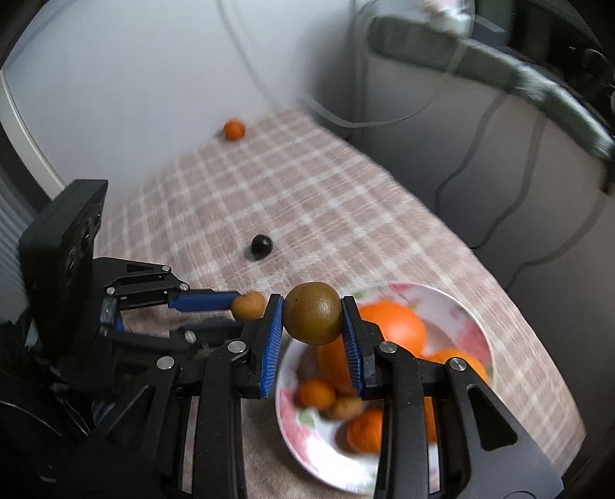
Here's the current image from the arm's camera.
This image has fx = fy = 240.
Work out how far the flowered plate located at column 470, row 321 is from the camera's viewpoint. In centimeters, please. 15.7
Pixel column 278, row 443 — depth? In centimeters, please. 14.3
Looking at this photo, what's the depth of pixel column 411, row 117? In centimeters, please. 35.2
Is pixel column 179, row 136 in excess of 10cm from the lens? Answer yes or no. Yes.
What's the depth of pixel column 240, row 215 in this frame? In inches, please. 10.9
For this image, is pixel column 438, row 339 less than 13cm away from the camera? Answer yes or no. No.
